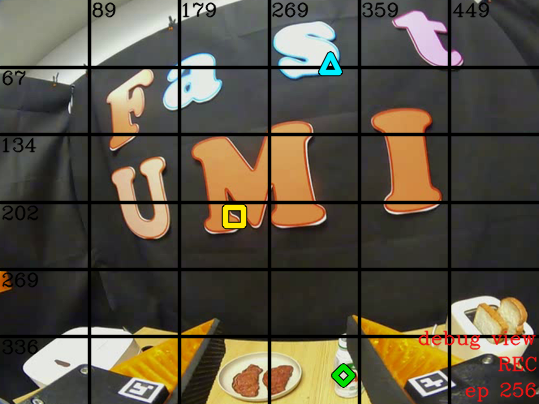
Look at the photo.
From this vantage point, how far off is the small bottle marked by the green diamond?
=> about 14.1 inches
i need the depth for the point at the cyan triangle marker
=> about 25.0 inches
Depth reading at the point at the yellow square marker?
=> about 28.9 inches
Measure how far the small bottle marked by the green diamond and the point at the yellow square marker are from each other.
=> about 21.3 inches
